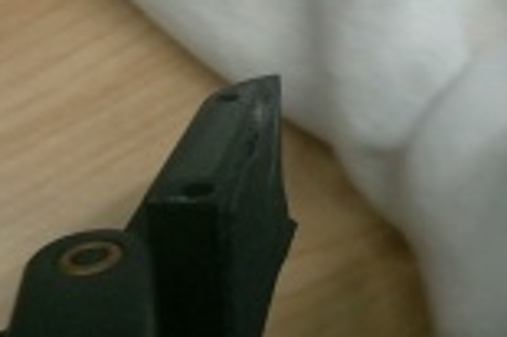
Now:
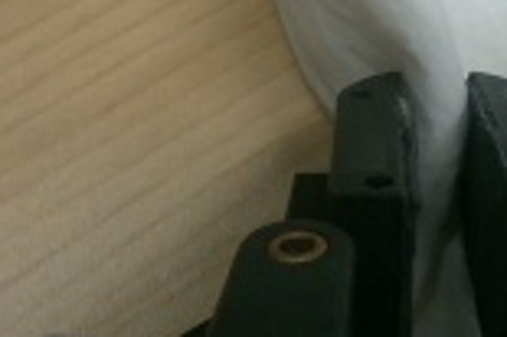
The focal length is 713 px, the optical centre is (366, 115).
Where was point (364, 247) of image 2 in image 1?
on the gripper
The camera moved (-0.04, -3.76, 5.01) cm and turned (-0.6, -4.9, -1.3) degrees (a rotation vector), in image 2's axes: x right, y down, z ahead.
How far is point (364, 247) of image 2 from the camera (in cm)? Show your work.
Same point in image 1: it moves with the camera, so can't triangulate
Depth ≈ 7.7 cm
